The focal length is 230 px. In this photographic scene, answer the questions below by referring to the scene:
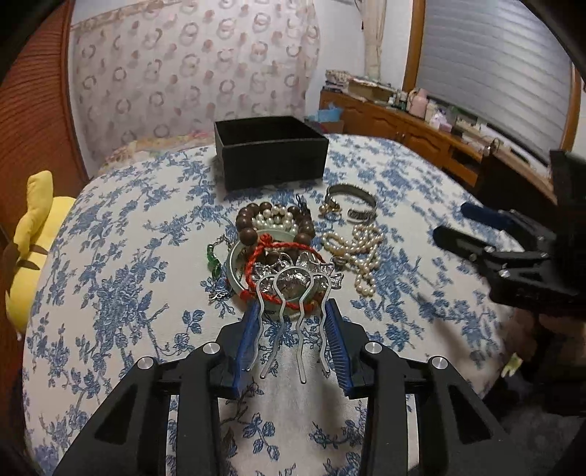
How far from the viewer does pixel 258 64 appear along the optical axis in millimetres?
1513

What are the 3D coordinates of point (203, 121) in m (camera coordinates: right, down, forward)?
(-0.819, -1.175, 1.718)

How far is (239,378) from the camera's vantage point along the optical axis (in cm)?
6.7

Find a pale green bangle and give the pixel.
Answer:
(232,264)

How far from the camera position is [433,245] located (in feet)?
0.713

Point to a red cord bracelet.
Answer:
(255,256)

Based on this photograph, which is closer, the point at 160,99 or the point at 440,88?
the point at 440,88

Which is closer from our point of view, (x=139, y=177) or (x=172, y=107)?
(x=139, y=177)

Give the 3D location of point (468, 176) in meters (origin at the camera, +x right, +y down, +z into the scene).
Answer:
(1.000, -0.415, 0.944)

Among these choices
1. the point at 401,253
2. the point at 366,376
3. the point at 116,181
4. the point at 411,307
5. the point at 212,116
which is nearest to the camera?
the point at 366,376

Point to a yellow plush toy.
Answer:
(33, 227)

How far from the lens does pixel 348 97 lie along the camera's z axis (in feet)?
5.316

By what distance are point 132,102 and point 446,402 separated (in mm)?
2291

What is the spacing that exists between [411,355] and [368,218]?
14.9cm

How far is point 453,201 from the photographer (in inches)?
11.72

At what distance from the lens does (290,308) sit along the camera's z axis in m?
0.146

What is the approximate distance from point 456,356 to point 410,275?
0.086 meters

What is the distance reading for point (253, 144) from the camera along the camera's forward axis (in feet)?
0.723

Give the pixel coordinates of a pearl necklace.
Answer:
(357, 248)

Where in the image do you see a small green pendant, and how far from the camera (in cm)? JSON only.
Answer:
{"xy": [212, 256], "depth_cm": 17.3}

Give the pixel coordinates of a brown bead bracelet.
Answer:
[249,234]

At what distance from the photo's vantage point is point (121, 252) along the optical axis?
0.176 meters

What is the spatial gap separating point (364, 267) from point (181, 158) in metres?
0.326
